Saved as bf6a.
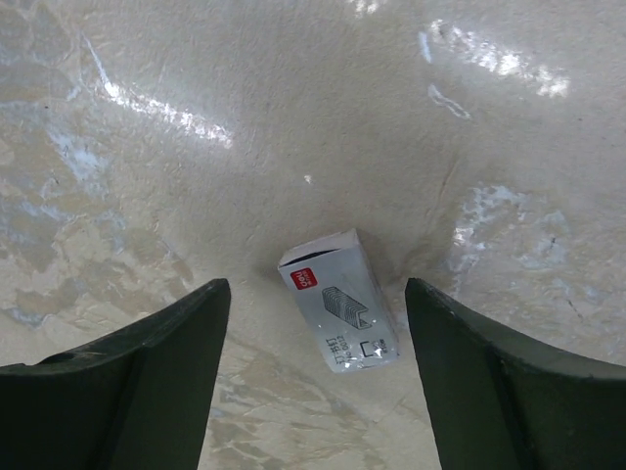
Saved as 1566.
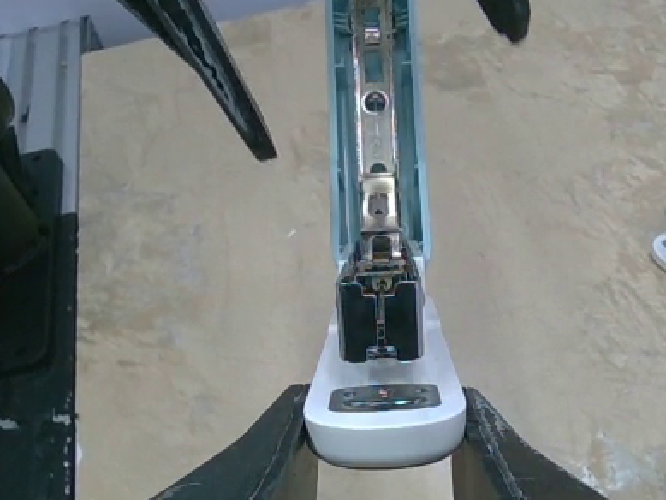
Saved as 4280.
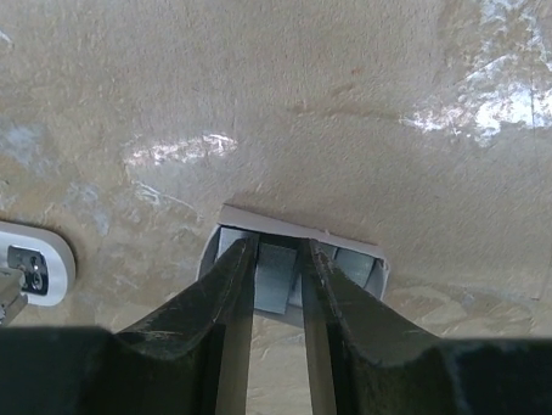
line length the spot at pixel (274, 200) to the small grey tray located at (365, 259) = 3.6 cm
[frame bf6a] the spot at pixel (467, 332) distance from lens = 9.1 cm
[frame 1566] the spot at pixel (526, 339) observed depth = 36.7 cm
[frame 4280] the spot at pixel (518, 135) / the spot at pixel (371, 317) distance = 8.5 cm
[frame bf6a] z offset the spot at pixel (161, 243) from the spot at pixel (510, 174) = 3.1 cm
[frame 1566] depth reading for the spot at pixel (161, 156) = 52.4 cm
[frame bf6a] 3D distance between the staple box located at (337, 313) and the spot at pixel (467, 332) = 6.7 cm
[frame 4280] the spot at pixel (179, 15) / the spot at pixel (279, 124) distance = 4.2 cm
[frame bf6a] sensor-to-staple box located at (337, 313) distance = 15.1 cm
